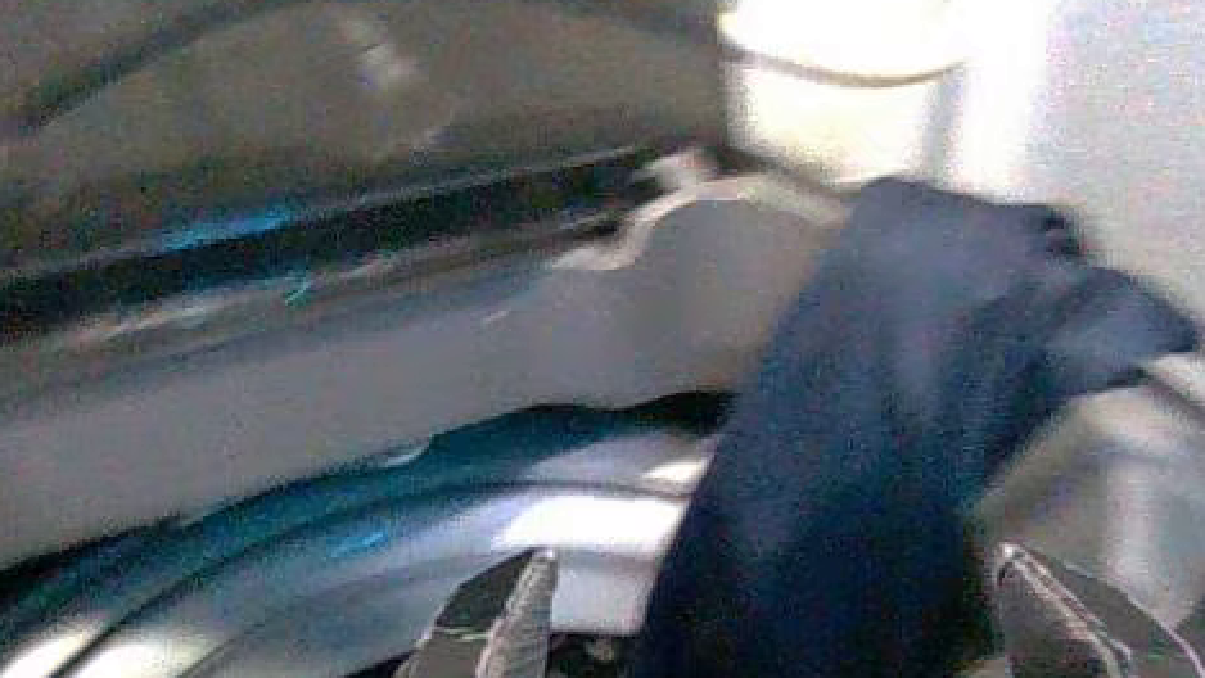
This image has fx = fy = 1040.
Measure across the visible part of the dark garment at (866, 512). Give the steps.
Real span ≈ 10.5 cm
Edge pixels: (734, 411), (960, 584)
Apparent span = √((960 − 734)² + (584 − 411)²) = 285 px
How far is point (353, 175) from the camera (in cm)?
40.0
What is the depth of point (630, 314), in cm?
44.8
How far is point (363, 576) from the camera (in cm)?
52.4
